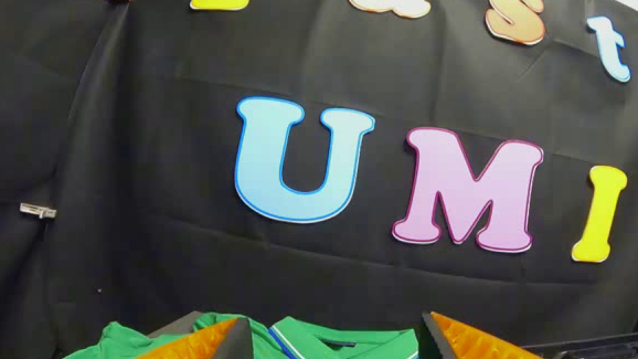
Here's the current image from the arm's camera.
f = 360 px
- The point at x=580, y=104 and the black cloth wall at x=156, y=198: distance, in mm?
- That's roughly 1279 millimeters.
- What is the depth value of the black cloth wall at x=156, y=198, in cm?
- Somewhere near 91.5 centimeters.
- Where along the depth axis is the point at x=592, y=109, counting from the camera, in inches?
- That's 32.7 inches.
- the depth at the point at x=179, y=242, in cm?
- I'd say 89.6 centimeters.
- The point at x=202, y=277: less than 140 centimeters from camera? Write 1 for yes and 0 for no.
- 1
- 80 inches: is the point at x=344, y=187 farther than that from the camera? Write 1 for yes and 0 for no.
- 0
